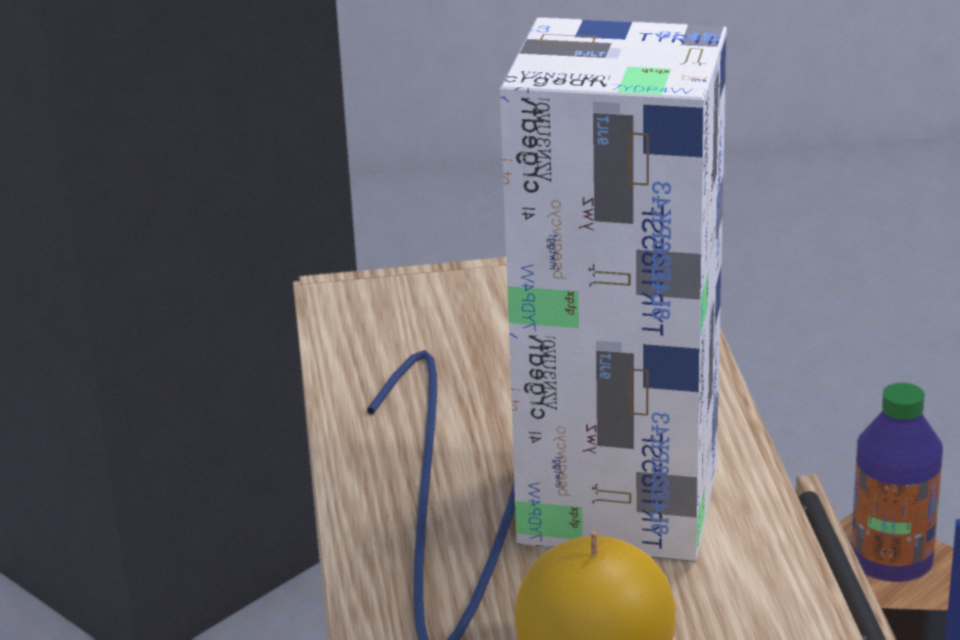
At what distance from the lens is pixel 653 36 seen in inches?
32.40

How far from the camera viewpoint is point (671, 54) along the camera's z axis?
0.81 metres

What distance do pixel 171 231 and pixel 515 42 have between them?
5.222 feet

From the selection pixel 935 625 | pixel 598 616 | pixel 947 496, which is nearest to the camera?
pixel 598 616

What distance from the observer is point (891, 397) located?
4.961 feet

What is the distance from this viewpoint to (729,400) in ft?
3.23

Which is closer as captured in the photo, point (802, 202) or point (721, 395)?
point (721, 395)

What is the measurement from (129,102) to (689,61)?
184.5cm

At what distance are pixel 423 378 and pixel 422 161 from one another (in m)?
3.27

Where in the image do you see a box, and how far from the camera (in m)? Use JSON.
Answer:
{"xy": [614, 279], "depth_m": 0.817}

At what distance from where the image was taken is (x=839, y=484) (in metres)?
3.24

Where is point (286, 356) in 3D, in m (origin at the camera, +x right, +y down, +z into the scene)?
(-0.270, 0.051, 2.916)

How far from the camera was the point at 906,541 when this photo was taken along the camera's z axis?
5.065 feet

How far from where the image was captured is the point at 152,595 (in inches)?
113.41

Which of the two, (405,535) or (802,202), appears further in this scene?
(802,202)

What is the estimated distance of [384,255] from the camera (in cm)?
395.5

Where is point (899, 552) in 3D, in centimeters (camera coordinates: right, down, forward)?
(31.0, 17.2, 154.9)

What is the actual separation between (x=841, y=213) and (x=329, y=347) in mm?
3095
